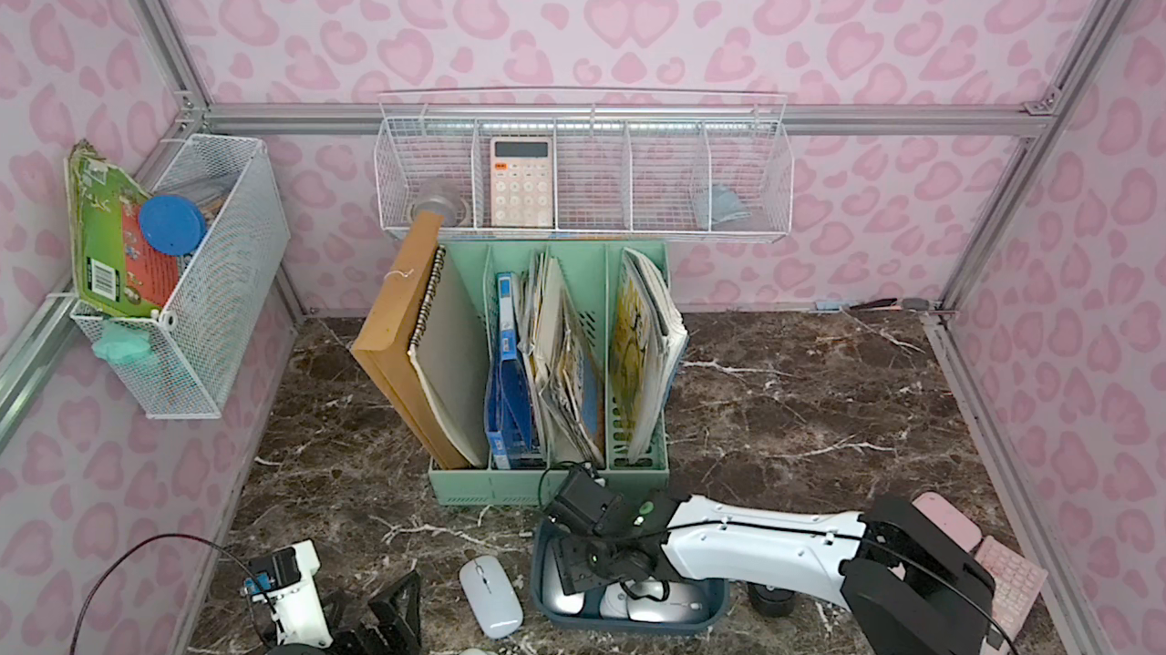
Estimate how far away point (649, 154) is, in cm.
102.8
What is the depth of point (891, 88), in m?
0.961
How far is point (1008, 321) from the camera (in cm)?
111.6
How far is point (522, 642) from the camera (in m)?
0.861
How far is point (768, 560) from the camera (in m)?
0.548
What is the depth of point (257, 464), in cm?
104.1
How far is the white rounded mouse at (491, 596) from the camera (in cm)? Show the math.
Endpoints: (470, 554), (512, 638)
Real size ≈ 12.1 cm
Size in pixels = √((512 − 470)² + (638 − 554)²) = 94 px
Focal length ≈ 680 px
Depth = focal length × real size / size in pixels = 680 × 12.1 / 94 = 87.5 cm
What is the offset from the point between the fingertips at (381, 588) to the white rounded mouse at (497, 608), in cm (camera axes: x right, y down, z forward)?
9.2, 8.7, 18.8
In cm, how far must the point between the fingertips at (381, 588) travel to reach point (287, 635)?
12.6
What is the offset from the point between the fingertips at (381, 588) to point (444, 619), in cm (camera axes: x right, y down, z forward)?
2.3, 10.4, 19.4
